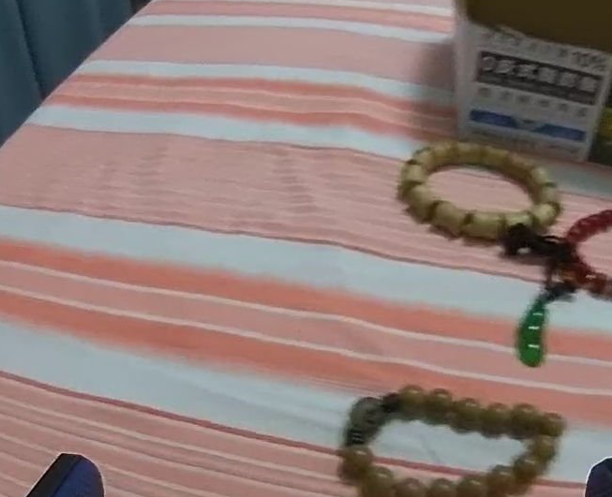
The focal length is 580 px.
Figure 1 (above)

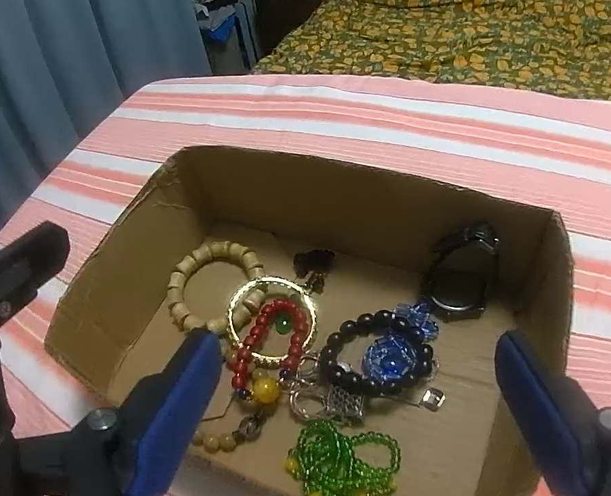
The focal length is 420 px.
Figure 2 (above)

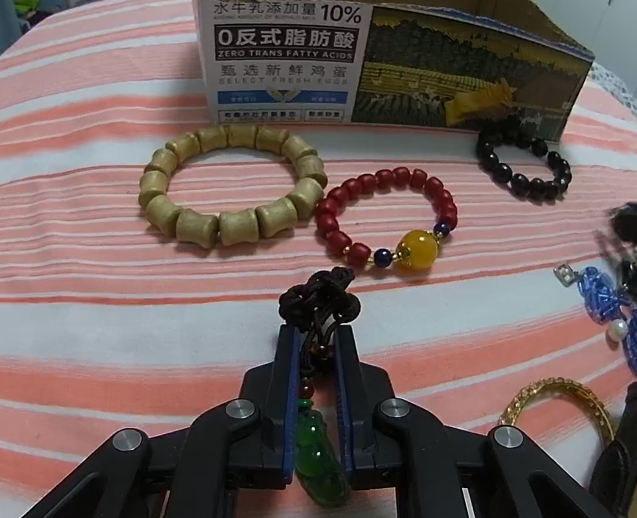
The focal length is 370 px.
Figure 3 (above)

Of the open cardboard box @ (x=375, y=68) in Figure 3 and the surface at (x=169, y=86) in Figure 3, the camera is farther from the surface at (x=169, y=86) in Figure 3.
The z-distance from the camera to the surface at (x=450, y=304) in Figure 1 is 10.2 inches.
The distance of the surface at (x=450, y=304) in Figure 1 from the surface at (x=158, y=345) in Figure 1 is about 5.2 inches.
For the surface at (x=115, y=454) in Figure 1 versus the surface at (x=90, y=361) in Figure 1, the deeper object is the surface at (x=90, y=361) in Figure 1.
